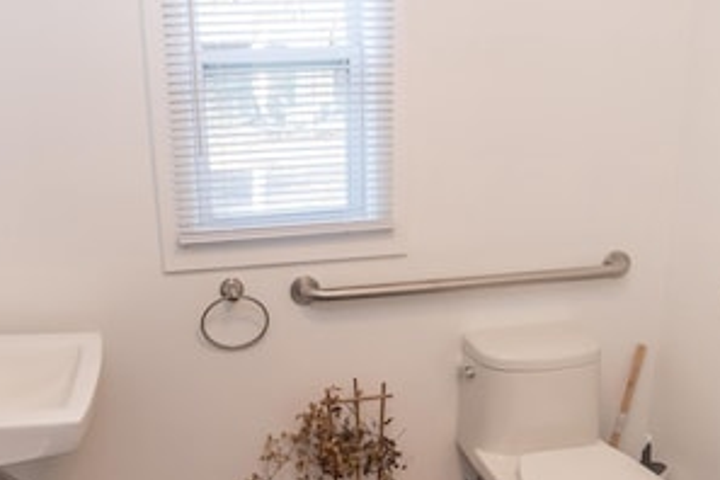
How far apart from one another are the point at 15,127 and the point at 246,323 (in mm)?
783

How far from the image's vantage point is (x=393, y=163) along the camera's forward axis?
1966 millimetres

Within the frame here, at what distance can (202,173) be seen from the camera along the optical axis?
72.5 inches

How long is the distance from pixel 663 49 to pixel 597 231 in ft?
1.70

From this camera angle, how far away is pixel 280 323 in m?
1.99

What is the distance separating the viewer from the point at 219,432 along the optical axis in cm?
201

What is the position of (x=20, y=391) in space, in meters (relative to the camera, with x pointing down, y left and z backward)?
(0.37, 0.83, -1.65)

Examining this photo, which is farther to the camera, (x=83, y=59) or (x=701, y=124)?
(x=701, y=124)

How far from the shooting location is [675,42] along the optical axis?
2110mm

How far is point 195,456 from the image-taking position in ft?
6.57

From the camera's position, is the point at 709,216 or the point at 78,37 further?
the point at 709,216

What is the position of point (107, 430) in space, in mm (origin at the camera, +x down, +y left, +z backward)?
(532, 709, -1913)

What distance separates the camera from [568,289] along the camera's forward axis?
86.6 inches

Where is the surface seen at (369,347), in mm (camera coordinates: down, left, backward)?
(313, -17, -2074)

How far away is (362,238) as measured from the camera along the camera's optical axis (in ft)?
6.54

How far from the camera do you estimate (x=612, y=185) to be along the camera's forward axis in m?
2.16

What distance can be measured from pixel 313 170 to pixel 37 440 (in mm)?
974

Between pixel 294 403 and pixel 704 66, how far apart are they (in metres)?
1.44

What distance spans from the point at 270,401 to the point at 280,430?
0.10m

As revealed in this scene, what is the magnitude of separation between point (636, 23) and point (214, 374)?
1.49m

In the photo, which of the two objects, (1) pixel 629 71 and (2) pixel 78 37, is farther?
(1) pixel 629 71
